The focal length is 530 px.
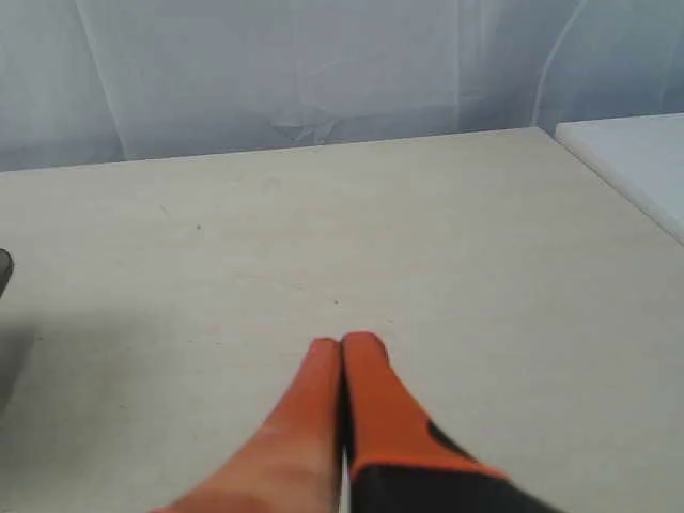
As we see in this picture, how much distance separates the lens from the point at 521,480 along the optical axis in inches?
11.66

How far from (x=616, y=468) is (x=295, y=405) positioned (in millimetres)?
288

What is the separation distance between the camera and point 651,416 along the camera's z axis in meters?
0.33

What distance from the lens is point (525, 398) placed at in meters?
0.34

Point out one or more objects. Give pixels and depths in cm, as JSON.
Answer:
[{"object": "white panel", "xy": [636, 160], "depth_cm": 60.8}]

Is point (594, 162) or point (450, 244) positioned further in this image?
point (594, 162)

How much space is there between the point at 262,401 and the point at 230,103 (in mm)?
456

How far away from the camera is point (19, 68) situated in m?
0.64

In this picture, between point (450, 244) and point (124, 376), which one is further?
point (450, 244)

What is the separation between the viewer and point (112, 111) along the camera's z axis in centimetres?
67.9

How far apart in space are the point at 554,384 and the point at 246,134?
0.51m

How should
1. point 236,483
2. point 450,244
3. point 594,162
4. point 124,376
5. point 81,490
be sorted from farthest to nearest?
point 594,162, point 450,244, point 124,376, point 81,490, point 236,483

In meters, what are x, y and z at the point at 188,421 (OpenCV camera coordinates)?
(-0.096, 0.118, 0.334)

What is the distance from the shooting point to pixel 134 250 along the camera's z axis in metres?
0.50

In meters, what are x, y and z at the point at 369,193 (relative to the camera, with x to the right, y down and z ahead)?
(0.032, -0.044, 0.580)

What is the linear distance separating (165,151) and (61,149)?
5.14 inches

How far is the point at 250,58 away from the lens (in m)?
0.66

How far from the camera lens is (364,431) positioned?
79 mm
